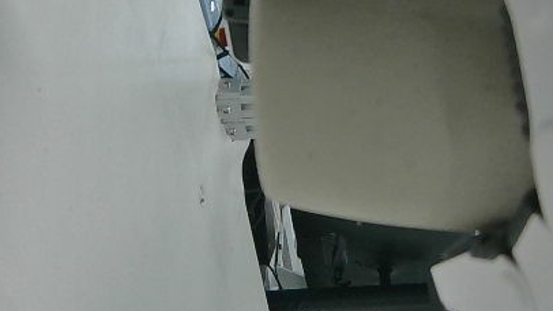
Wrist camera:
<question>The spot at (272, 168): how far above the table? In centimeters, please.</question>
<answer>about 14.2 centimetres</answer>
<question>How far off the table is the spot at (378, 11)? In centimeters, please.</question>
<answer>about 16.2 centimetres</answer>
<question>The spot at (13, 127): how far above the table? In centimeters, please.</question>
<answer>about 0.0 centimetres</answer>
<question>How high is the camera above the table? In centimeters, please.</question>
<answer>about 16.1 centimetres</answer>
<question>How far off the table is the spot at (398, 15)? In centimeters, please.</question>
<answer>about 16.6 centimetres</answer>
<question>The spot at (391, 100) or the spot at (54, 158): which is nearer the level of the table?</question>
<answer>the spot at (54, 158)</answer>
